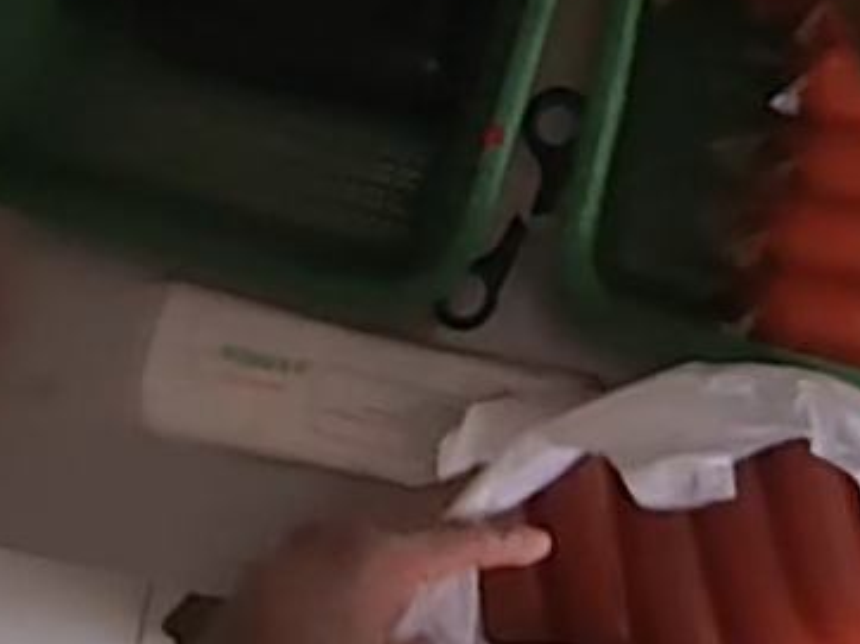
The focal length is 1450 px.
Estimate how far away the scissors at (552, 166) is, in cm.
72.8
